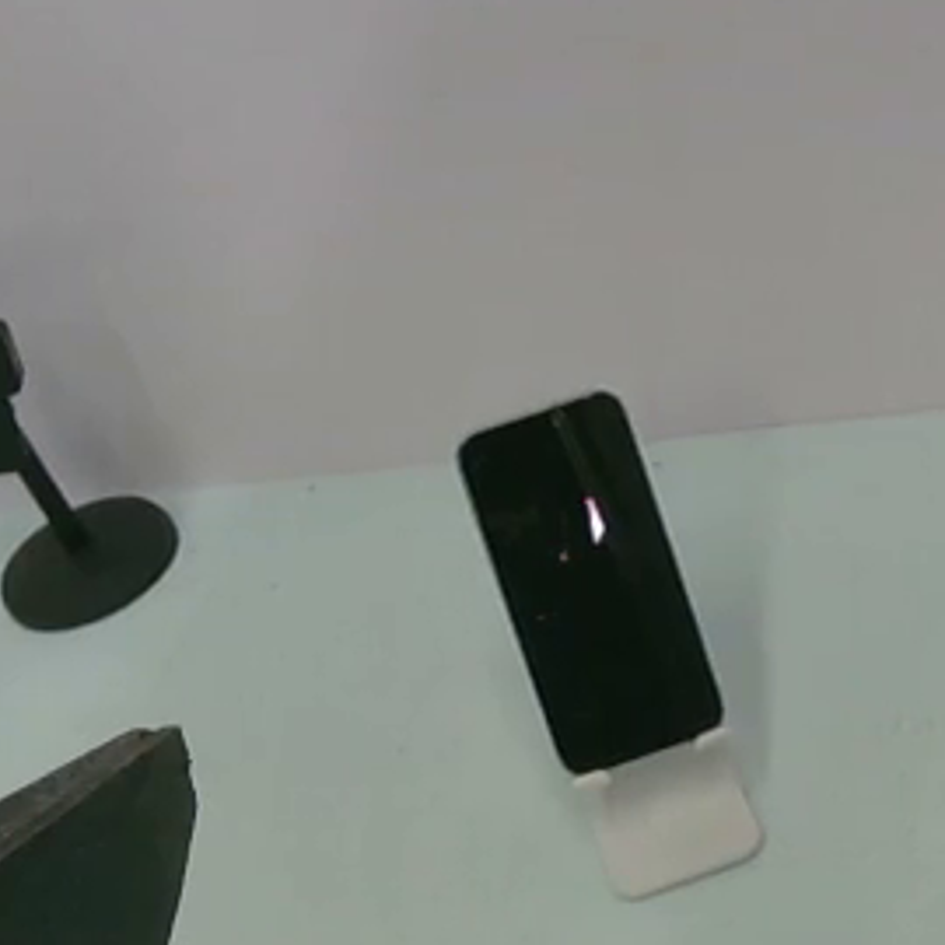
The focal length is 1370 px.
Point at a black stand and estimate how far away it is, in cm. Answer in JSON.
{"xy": [96, 558], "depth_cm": 82.9}
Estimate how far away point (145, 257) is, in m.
0.765
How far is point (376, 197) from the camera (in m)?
0.714
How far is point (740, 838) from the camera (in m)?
0.563
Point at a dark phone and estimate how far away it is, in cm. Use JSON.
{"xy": [554, 481], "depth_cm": 53.6}
